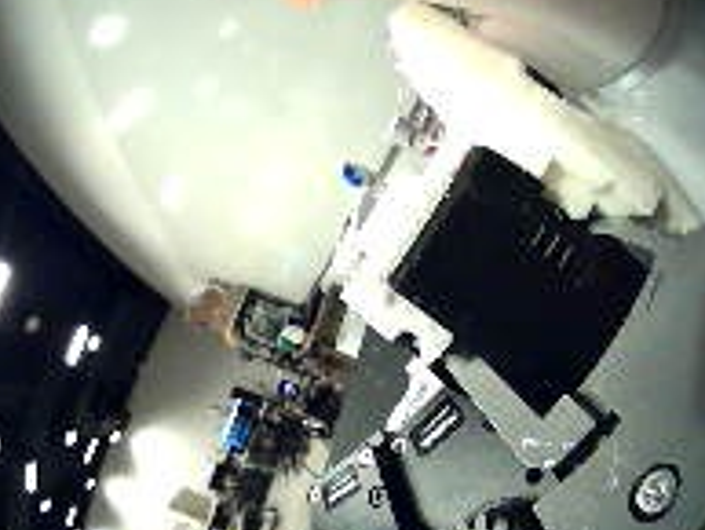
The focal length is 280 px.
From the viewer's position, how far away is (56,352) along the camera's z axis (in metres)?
2.496

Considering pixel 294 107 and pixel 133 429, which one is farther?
pixel 133 429

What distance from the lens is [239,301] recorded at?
92.97 inches

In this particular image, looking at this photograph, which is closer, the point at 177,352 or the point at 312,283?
the point at 312,283

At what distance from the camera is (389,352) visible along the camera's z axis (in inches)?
25.58

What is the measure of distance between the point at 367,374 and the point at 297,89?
0.820 m

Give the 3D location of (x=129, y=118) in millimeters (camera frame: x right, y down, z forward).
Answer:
(-947, -649, 864)

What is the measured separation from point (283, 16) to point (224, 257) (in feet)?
5.277

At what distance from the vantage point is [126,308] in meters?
3.983

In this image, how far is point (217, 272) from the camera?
2.074 meters

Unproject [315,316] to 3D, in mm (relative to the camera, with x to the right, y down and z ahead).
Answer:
(-231, 334, 1774)

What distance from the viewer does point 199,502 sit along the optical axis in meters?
3.583

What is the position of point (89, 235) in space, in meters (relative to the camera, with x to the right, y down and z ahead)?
(-3.848, -0.421, 2.937)

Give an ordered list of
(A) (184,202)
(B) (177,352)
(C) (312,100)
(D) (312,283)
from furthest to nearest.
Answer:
(B) (177,352) → (D) (312,283) → (A) (184,202) → (C) (312,100)

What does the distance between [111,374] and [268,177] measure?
5.715 metres

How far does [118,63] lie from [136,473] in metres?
6.828

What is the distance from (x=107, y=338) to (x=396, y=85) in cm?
553.7

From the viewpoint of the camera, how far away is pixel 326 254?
1499 mm

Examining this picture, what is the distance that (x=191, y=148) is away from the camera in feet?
3.170

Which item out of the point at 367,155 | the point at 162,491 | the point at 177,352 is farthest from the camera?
the point at 177,352

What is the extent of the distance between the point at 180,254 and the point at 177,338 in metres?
4.805

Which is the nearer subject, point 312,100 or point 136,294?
point 312,100

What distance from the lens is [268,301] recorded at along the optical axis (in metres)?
2.453
